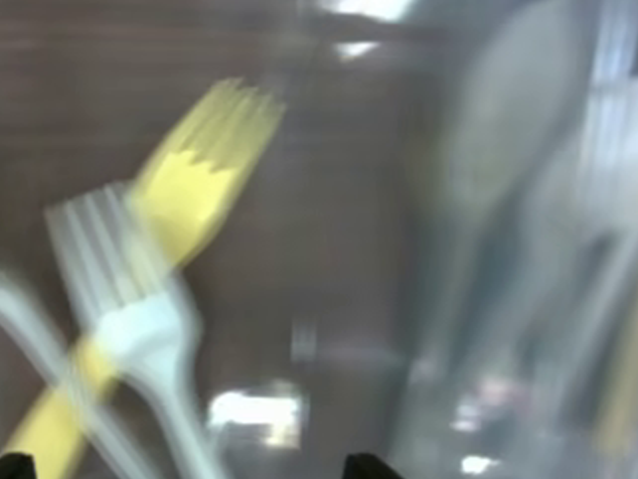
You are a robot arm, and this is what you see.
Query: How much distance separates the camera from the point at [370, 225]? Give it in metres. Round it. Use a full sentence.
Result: The depth of the point at [370, 225] is 0.22 m.
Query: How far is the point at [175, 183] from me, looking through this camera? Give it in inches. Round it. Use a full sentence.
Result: From where the picture was taken, the point at [175, 183] is about 7 in away.
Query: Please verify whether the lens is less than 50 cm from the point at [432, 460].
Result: Yes.
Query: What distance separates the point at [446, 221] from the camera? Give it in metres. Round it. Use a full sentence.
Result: Measured from the camera, the point at [446, 221] is 0.23 m away.
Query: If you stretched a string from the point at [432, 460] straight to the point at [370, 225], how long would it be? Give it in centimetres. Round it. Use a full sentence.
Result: In the real scene, the point at [432, 460] and the point at [370, 225] are separated by 10 cm, point to point.
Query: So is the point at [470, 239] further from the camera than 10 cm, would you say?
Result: Yes.
